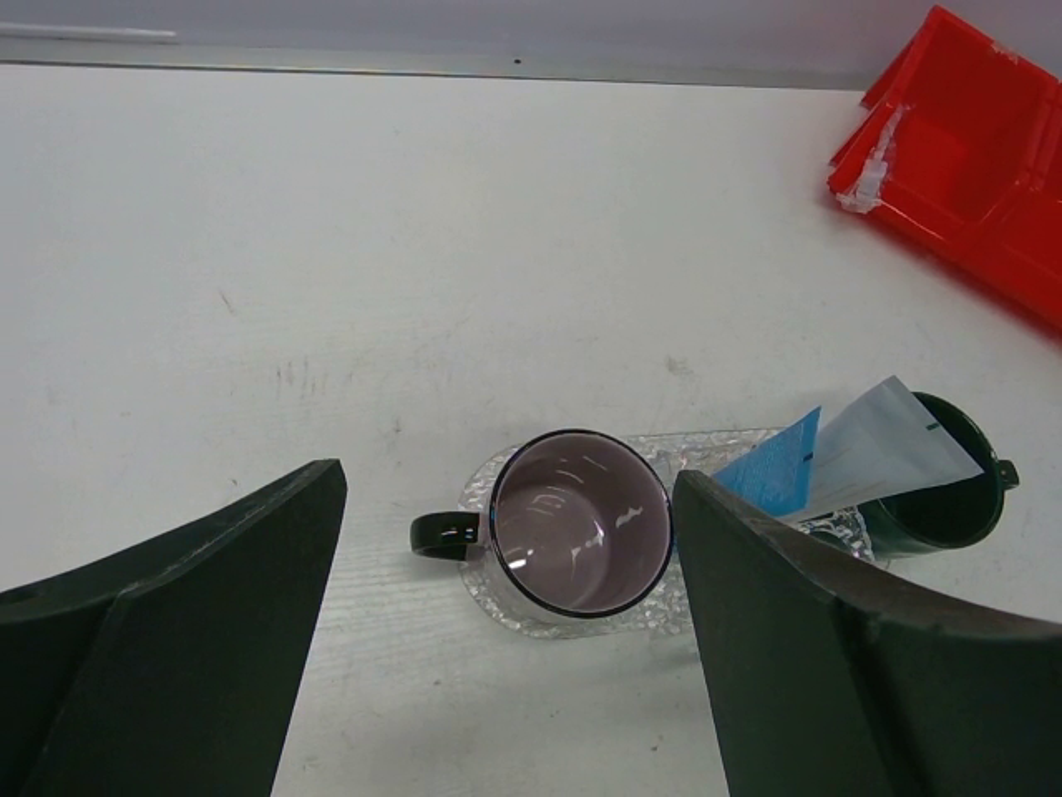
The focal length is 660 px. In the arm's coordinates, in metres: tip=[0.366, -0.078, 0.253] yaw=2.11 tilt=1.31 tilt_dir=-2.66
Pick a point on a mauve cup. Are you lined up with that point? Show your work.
Mauve cup: pixel (573, 530)
Spot straight below the gripper: (436, 605)
Error right in the image ≈ 0.076 m
Error up in the image ≈ 0.043 m
Image right, in the arm's axes = (cos(yaw), sin(yaw)) = (cos(2.11), sin(2.11)) = (-0.513, 0.858)
Image up, in the arm's axes = (-sin(yaw), cos(yaw)) = (-0.858, -0.513)
Move = error right × image right + error up × image up = 0.076 × (-0.513, 0.858) + 0.043 × (-0.858, -0.513) = (-0.076, 0.043) m
Goal = tip + move = (0.366, -0.078) + (-0.076, 0.043) = (0.290, -0.035) m
Length of the move = √((-0.076)² + 0.043²) = 0.087 m
Lined up (within 0.02 m)? 0.087 ≥ 0.02, so no
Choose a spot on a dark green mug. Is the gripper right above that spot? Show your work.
Dark green mug: pixel (953, 515)
Spot straight below the gripper: (436, 605)
Error right in the image ≈ 0.290 m
Error up in the image ≈ 0.051 m
Image right, in the arm's axes = (cos(yaw), sin(yaw)) = (cos(2.11), sin(2.11)) = (-0.513, 0.858)
Image up, in the arm's axes = (-sin(yaw), cos(yaw)) = (-0.858, -0.513)
Move = error right × image right + error up × image up = 0.290 × (-0.513, 0.858) + 0.051 × (-0.858, -0.513) = (-0.193, 0.223) m
Goal = tip + move = (0.366, -0.078) + (-0.193, 0.223) = (0.173, 0.145) m
Length of the move = √((-0.193)² + 0.223²) = 0.295 m
Lined up (within 0.02 m)? 0.295 ≥ 0.02, so no
